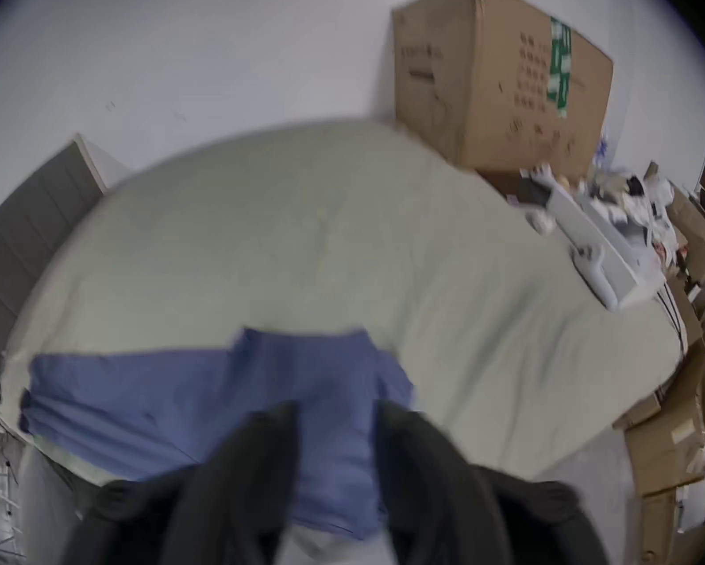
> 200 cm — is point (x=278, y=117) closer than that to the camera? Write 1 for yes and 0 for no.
1
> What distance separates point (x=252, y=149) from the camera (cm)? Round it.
Roughly 72 cm from the viewpoint.
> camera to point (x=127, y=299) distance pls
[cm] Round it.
Its depth is about 31 cm.
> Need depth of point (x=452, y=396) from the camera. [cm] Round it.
It's roughly 22 cm from the lens.
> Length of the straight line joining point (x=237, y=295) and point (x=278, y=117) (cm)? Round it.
The distance is about 94 cm.
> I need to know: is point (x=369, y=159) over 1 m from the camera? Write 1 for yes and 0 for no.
0
